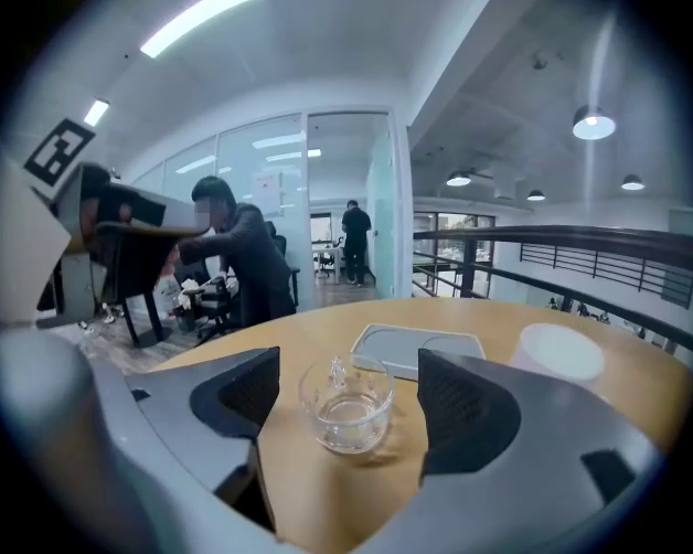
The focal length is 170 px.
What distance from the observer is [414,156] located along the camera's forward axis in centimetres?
331.2

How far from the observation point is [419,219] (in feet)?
14.607

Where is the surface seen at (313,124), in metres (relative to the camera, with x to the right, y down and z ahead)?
(-0.615, -2.893, 2.472)

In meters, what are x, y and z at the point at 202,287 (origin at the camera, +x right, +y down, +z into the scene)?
(-1.182, 0.091, 1.127)

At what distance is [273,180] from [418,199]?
11.521 ft

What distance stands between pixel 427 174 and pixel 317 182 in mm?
2801

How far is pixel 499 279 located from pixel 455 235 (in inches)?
210.05

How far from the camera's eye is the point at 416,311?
0.375m

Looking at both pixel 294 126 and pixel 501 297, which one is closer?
pixel 294 126

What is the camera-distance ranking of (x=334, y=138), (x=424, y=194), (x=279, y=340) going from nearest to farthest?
(x=279, y=340), (x=334, y=138), (x=424, y=194)

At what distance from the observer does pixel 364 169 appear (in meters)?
3.848

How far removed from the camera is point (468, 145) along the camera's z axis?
262.5 cm

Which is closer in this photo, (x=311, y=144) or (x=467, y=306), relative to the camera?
(x=467, y=306)

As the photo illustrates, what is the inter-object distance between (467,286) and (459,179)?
9.656ft

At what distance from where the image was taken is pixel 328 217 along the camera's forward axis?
4591 millimetres

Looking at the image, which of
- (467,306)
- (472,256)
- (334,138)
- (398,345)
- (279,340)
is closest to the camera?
(398,345)

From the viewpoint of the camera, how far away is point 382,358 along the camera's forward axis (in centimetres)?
19.8

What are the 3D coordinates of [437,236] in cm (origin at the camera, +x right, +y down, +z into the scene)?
(76.9, -33.9, 129.4)

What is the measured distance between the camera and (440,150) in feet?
9.807

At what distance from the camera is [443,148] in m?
2.903

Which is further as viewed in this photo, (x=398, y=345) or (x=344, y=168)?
(x=344, y=168)

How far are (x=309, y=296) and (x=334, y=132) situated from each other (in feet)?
10.755

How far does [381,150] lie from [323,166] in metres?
2.629
